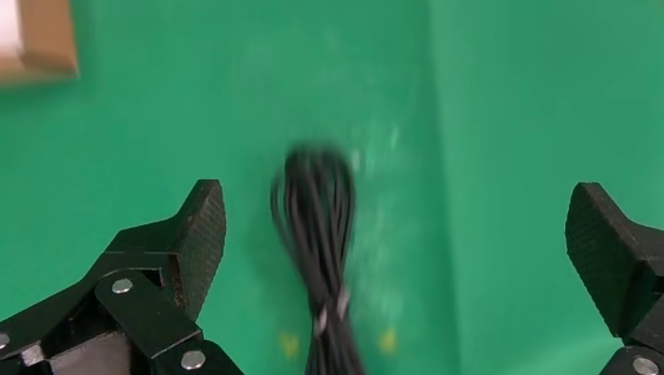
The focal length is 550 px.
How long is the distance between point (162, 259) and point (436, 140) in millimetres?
227

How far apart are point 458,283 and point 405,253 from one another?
37mm

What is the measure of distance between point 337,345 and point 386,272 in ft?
0.176

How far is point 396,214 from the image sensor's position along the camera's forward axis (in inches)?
12.96

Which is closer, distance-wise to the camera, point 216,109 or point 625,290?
point 625,290

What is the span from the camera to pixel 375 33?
0.320m

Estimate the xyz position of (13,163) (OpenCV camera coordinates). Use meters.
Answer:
(-0.208, -0.016, 0.367)

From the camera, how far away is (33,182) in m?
0.366

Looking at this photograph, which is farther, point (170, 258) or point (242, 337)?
point (242, 337)

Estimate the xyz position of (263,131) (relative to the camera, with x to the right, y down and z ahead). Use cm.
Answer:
(-4.1, -3.5, 33.7)

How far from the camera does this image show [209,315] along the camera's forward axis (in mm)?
356

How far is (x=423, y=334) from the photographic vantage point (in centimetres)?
33.5

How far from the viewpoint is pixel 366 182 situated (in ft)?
1.083

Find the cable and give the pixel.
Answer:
(320, 270)

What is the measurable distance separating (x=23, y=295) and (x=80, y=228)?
6.3 centimetres

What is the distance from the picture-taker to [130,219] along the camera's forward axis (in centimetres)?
35.7

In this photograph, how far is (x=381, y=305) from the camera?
33.7 cm
